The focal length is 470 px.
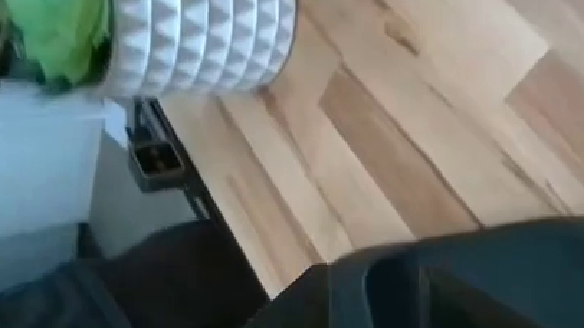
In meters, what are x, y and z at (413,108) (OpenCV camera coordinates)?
(0.073, -0.033, 0.277)

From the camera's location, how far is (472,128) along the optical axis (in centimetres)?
24.8

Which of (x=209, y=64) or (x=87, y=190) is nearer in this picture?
(x=209, y=64)

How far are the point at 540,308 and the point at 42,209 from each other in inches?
159.01

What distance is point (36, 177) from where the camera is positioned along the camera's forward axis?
348.4 centimetres

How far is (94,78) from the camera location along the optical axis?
1.019ft

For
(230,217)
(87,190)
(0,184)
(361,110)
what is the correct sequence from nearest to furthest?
(361,110) → (230,217) → (0,184) → (87,190)

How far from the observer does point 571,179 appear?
0.210m

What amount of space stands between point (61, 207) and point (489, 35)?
4.057 metres

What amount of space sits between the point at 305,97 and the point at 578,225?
0.681 ft

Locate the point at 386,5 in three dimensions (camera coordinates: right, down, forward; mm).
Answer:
(57, -95, 283)

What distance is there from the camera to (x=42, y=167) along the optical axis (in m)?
3.457

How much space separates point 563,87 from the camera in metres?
0.209

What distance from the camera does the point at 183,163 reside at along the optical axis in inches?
19.87

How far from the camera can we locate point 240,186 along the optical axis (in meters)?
0.438

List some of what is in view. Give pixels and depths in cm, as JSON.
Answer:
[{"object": "slide", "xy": [528, 301], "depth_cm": 21.4}]

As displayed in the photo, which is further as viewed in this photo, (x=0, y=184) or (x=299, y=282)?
(x=0, y=184)

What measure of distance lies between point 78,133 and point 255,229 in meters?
3.340
